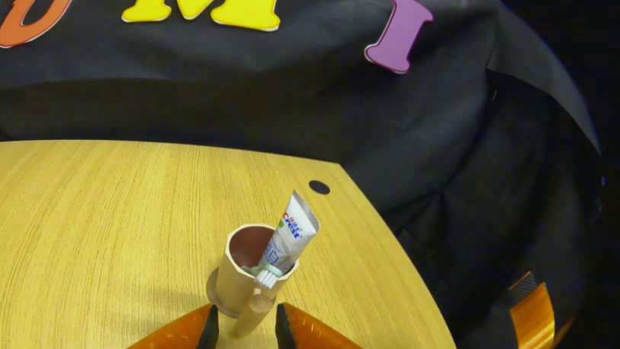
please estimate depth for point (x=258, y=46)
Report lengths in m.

About 0.427 m from the camera.

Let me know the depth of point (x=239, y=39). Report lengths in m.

It's about 0.402 m away.

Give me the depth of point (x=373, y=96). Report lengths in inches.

It's 22.9 in away.

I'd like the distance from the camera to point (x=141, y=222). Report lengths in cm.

Point (x=141, y=222) sits about 25.6 cm away.

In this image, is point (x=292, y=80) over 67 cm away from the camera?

no

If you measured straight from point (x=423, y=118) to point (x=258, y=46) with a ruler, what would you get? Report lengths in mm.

roughly 455 mm

